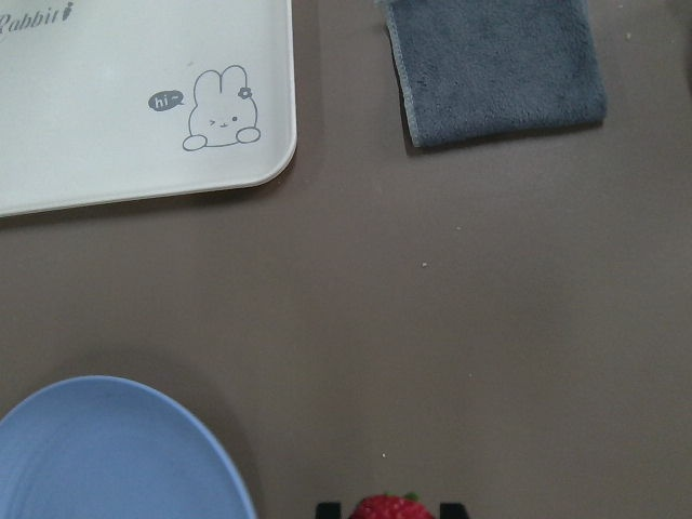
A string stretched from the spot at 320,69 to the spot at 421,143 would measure 3.8 inches.
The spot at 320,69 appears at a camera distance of 14.2 inches.
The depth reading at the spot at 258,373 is 12.9 inches.
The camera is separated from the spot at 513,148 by 12.7 inches.
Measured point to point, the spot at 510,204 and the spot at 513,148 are 1.5 inches apart.
